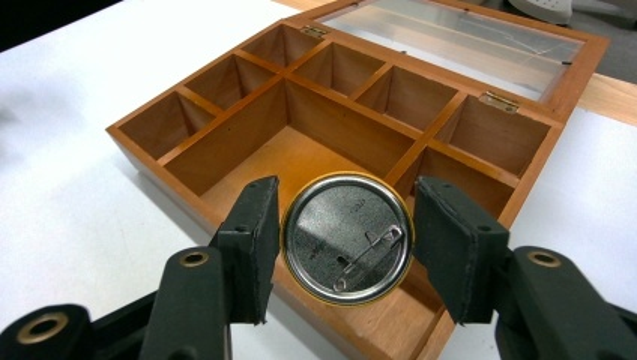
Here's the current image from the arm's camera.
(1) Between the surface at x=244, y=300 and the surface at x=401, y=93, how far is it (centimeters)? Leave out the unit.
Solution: 24.4
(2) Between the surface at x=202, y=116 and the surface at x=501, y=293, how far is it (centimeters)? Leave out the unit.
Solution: 24.5
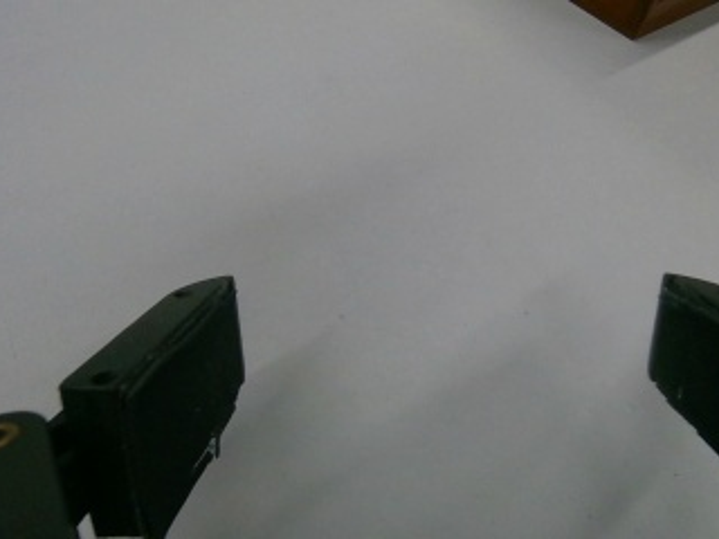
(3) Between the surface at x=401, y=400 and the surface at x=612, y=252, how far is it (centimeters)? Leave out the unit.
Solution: 7.6
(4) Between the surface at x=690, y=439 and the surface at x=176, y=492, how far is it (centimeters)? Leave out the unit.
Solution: 11.1
